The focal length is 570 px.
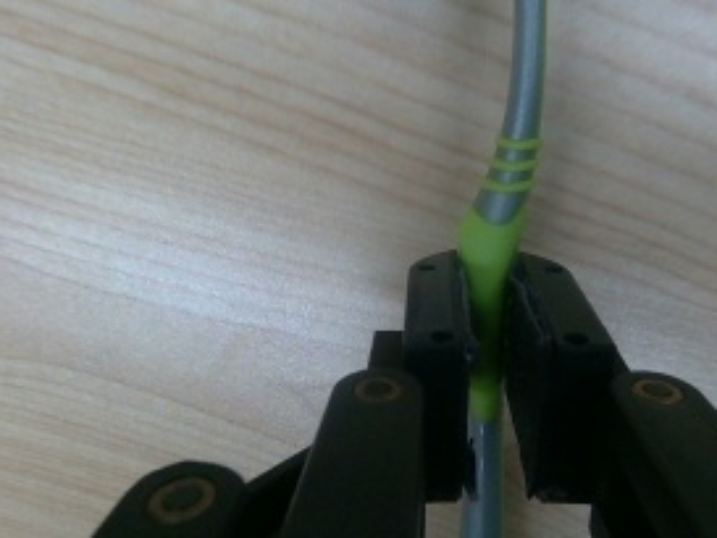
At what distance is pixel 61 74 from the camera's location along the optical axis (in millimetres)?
126

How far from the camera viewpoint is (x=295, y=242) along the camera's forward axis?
0.123 meters

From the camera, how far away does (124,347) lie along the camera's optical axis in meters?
0.133

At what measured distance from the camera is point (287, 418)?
129mm

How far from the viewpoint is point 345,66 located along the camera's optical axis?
116 millimetres

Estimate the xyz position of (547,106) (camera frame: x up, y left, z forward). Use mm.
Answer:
(33, -38, 111)

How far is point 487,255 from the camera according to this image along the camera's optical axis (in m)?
0.092

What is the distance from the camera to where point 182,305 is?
5.09 inches

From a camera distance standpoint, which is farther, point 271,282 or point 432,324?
point 271,282

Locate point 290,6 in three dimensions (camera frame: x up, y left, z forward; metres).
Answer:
(0.052, 0.013, 0.116)

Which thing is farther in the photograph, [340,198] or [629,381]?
[340,198]

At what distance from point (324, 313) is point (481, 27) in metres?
0.067

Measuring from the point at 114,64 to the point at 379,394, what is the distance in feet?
0.306

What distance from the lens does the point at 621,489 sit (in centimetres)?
6.8

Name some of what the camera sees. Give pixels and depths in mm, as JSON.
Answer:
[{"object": "thin grey utensil handle", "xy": [523, 66], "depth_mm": 84}]

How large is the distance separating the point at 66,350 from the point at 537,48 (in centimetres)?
11.7

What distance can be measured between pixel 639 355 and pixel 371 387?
0.234 feet

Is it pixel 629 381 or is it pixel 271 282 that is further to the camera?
pixel 271 282
